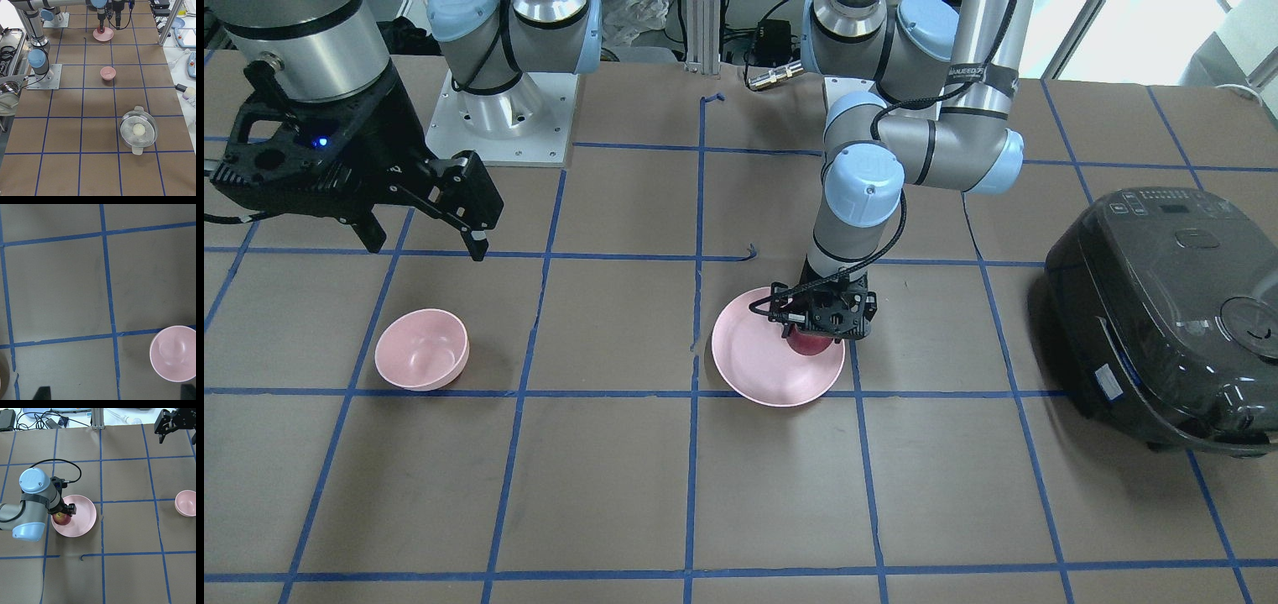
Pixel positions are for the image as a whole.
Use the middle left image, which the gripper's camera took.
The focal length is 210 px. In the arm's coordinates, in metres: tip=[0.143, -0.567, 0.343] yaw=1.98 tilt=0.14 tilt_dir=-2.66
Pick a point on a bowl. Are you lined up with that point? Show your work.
Bowl: pixel (177, 353)
Where the gripper would land: (107, 342)
Gap right in the picture ≈ 0.164 m
Gap up in the picture ≈ -0.027 m
Picture right, in the arm's axes = (cos(yaw), sin(yaw)) = (cos(1.98), sin(1.98)) = (-0.398, 0.917)
Picture up, in the arm's axes = (-sin(yaw), cos(yaw)) = (-0.917, -0.398)
Move = gap right * picture right + gap up * picture up = 0.164 * (-0.398, 0.917) + (-0.027) * (-0.917, -0.398) = (-0.041, 0.161) m
New position = tip + move = (0.143, -0.567) + (-0.041, 0.161) = (0.102, -0.406) m
Distance to move = sqrt((-0.041)^2 + 0.161^2) = 0.166 m
Lined up (within 0.02 m)? 0.166 >= 0.02, so no
